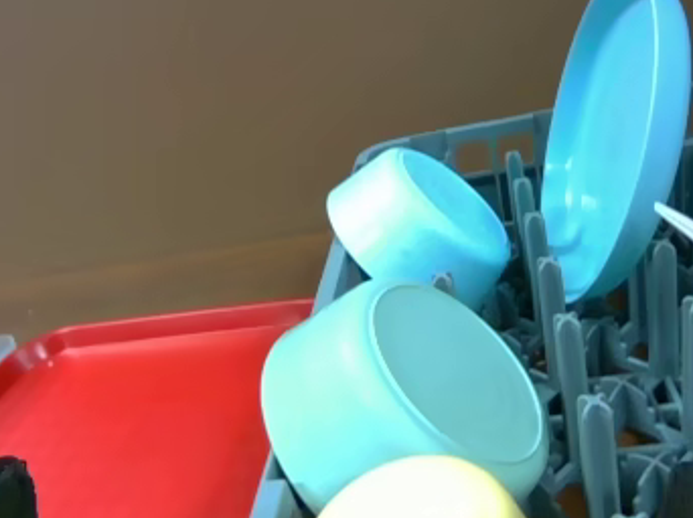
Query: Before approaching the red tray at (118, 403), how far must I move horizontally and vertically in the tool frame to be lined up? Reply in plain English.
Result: The in-plane displacement from the gripper axis to the red tray at (118, 403) amounts to 16.3 centimeters to the left and 21.7 centimeters down.
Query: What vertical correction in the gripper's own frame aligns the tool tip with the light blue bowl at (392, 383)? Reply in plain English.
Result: The up/down move of the end effector in its own frame that lines it up with the light blue bowl at (392, 383) is 6.1 centimeters down.
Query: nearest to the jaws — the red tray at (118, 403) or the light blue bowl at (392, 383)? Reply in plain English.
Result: The jaws are nearer to one of the red tray and the light blue bowl at (392, 383), namely the light blue bowl.
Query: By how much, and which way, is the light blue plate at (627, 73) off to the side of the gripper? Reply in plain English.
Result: Relative to the jaws, the side-to-side position of the light blue plate at (627, 73) is 16.0 centimeters to the right.
